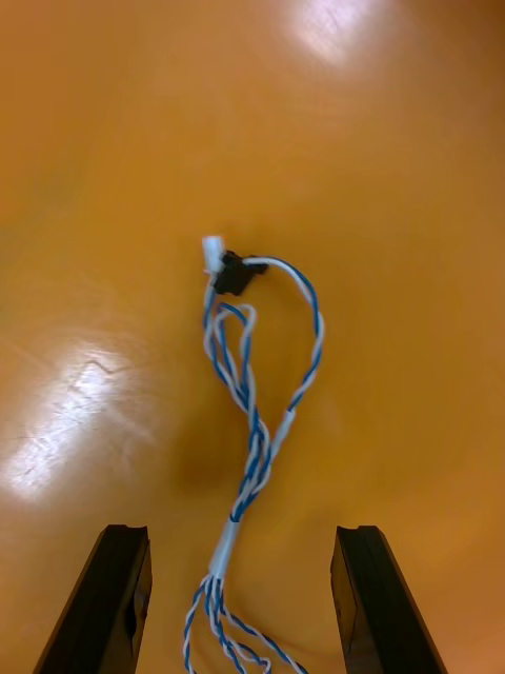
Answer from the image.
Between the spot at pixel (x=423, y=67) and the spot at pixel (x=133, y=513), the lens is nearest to the spot at pixel (x=423, y=67).
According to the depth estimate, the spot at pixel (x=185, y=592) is 13.3 cm from the camera.
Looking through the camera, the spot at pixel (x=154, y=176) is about 9.8 cm away.
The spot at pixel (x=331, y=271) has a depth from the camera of 10.3 cm.
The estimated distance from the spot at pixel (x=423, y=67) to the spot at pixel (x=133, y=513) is 13.8 cm.
